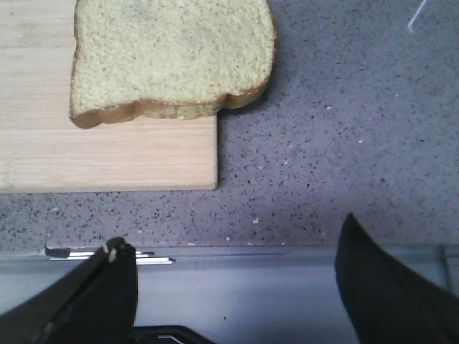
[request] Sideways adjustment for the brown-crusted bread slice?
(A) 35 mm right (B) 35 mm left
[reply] B
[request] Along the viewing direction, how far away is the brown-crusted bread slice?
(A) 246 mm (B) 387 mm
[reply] A
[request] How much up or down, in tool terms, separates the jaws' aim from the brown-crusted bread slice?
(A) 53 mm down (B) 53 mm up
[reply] B
